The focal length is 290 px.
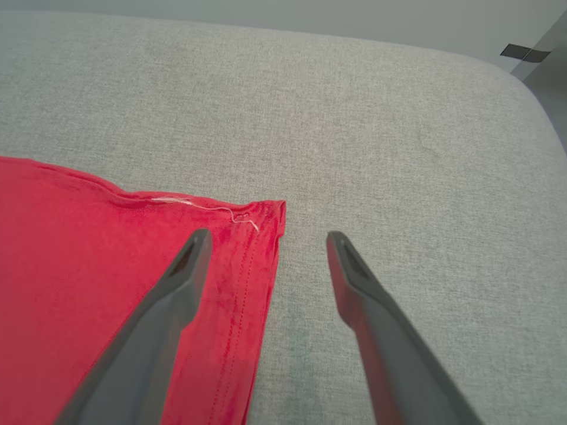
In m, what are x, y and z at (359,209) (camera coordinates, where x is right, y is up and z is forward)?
(0.054, 0.002, 0.213)

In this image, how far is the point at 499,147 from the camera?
0.27 metres

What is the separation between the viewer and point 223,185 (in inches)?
8.10

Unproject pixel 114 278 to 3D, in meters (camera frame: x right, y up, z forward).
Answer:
(-0.102, -0.041, 0.167)

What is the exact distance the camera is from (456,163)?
248mm

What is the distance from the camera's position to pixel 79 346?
150mm

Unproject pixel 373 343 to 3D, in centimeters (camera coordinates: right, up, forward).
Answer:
(2.1, -3.1, 7.1)

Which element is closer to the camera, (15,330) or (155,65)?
(15,330)

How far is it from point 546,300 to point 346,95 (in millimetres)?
215

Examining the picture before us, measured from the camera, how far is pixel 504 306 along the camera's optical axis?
201mm

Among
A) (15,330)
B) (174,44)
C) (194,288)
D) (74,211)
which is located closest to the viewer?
(194,288)

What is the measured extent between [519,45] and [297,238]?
1.671ft

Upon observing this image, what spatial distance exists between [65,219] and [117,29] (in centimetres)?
22.5

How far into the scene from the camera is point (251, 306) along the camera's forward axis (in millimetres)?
173

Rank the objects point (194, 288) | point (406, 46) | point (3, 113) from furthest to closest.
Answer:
point (406, 46), point (3, 113), point (194, 288)

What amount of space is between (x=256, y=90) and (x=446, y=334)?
23.1 cm

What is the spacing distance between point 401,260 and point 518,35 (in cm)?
46.2

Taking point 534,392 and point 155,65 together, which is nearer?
point 534,392

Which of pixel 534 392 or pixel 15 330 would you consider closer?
pixel 15 330

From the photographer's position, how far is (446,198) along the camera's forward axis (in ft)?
0.76

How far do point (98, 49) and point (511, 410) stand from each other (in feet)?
1.39

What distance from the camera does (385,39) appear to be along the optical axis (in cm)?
47.2

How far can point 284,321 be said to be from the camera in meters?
0.17
